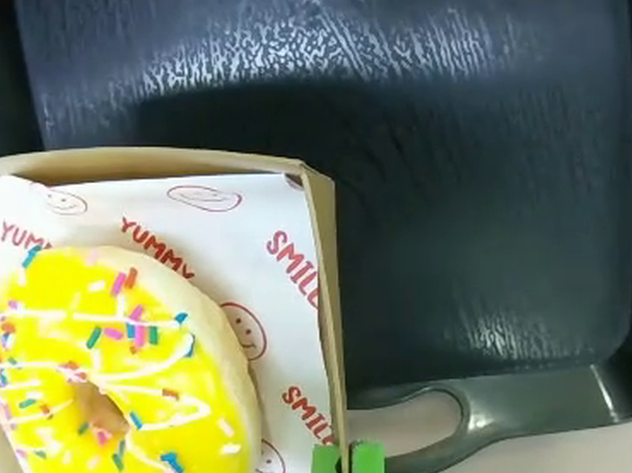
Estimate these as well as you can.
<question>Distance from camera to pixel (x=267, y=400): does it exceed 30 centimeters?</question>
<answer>no</answer>
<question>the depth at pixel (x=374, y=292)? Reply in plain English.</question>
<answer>The depth is 26.0 centimeters.</answer>
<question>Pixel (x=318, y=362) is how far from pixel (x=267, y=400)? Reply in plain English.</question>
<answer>Best guess: 1.7 centimeters.</answer>
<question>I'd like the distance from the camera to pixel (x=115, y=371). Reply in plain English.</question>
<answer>Estimated at 13.3 centimeters.</answer>
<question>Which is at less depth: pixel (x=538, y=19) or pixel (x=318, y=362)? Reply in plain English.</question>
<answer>Pixel (x=318, y=362).</answer>
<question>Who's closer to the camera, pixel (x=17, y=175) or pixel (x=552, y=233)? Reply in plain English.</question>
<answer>Looks like pixel (x=17, y=175).</answer>
